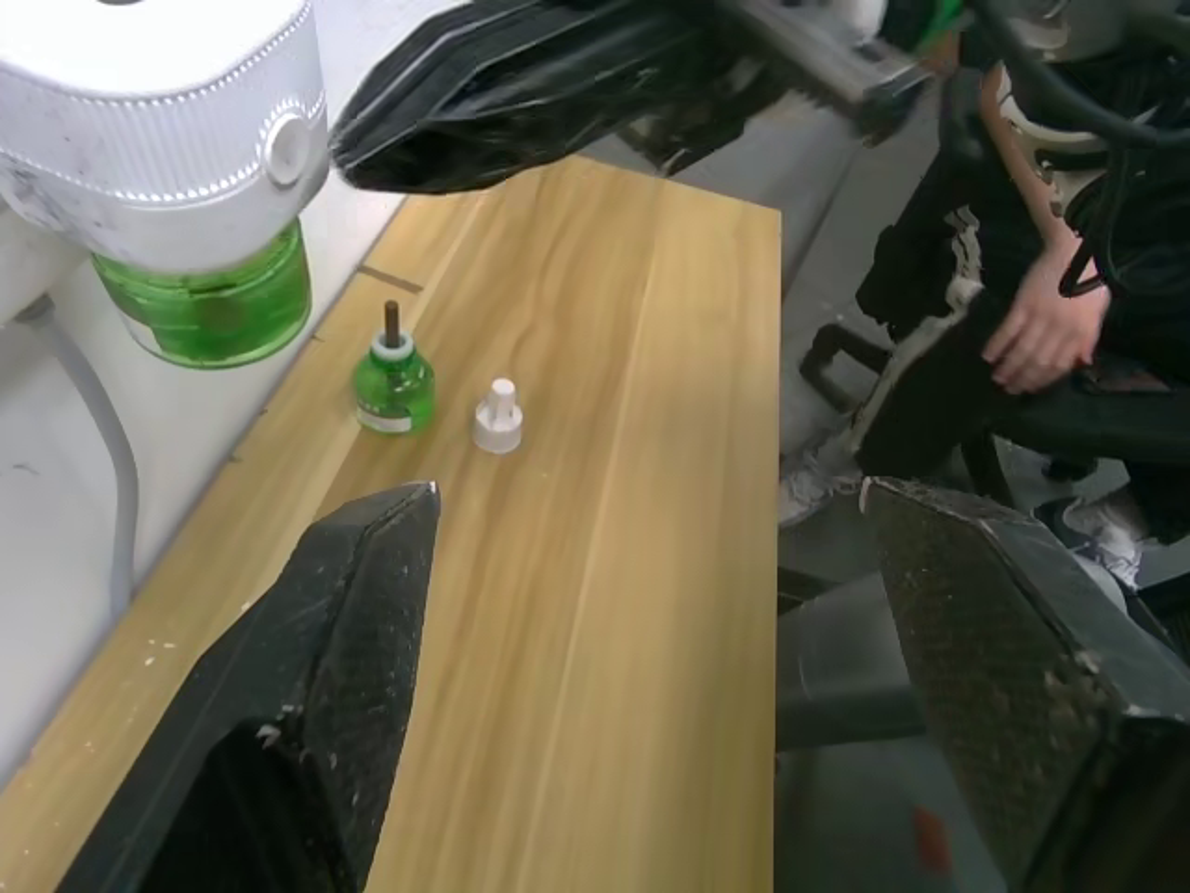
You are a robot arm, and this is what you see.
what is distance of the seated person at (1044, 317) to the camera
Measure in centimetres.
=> 78.9 cm
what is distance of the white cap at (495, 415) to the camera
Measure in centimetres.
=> 39.0 cm
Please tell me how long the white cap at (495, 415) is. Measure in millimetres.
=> 42 mm
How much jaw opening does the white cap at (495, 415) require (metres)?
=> 0.025 m
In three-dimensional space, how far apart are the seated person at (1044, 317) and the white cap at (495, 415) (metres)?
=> 0.683 m
